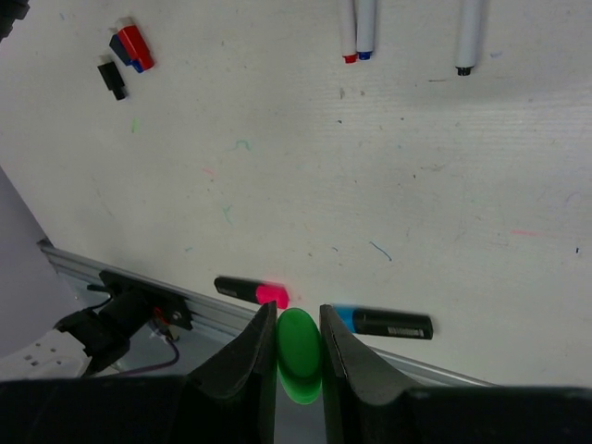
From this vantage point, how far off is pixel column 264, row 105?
288 mm
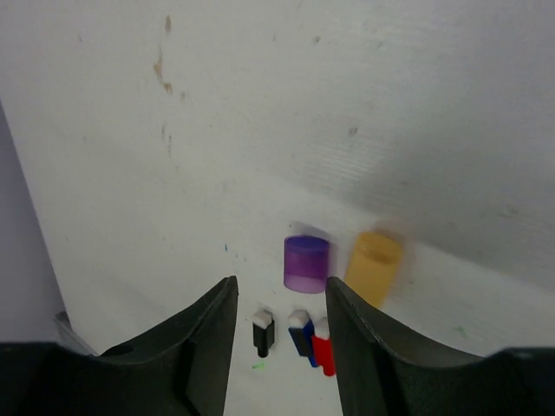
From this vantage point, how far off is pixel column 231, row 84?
196 mm
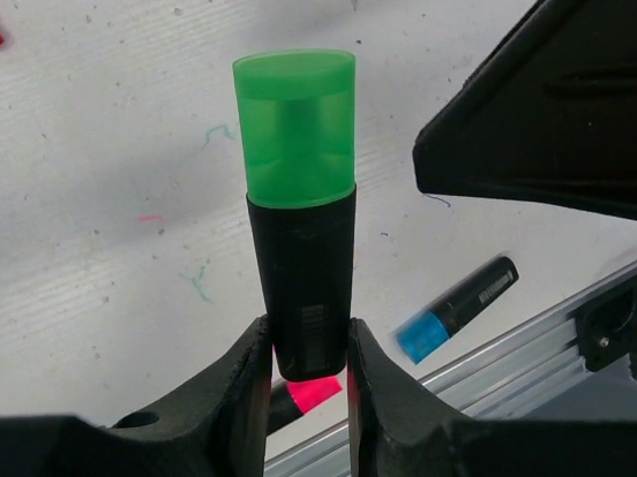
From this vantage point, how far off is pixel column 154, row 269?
268 mm
